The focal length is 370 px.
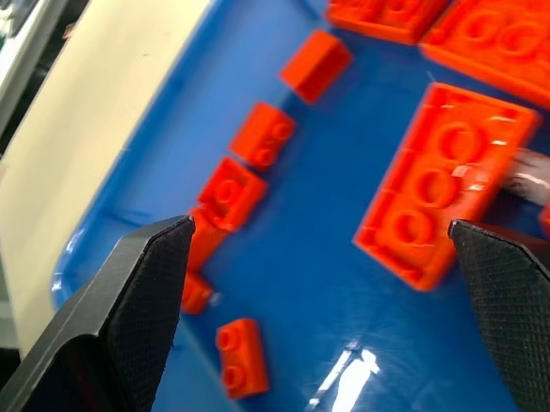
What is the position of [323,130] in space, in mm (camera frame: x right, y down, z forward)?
(23, -36, 176)

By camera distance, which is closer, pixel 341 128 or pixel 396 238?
pixel 396 238

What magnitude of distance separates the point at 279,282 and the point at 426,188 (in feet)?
0.233

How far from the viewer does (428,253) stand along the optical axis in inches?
4.66

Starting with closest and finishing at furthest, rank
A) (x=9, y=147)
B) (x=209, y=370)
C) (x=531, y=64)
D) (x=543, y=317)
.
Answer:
(x=543, y=317), (x=531, y=64), (x=209, y=370), (x=9, y=147)

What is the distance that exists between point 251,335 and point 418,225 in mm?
81

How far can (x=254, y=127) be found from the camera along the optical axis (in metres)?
0.189

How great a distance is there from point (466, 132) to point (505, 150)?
0.013 m

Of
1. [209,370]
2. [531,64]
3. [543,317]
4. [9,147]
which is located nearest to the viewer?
[543,317]

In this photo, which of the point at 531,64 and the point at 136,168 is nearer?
the point at 531,64

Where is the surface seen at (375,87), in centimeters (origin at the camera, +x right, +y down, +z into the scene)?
(4.5, -5.3, 16.6)

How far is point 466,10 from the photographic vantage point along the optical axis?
0.139 metres

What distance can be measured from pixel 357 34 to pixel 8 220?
44.5cm

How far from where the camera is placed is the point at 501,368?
0.255ft

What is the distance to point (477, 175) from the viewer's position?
0.115m

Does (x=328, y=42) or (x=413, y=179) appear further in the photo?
(x=328, y=42)

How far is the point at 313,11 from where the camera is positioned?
0.649ft

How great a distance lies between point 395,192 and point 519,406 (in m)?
0.073

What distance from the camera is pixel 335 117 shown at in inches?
6.87

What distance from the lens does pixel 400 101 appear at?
6.15 inches

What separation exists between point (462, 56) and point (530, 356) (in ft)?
0.344

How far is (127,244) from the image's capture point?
2.99 inches

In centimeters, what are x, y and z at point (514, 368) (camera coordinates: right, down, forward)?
(4.7, 3.2, 7.3)
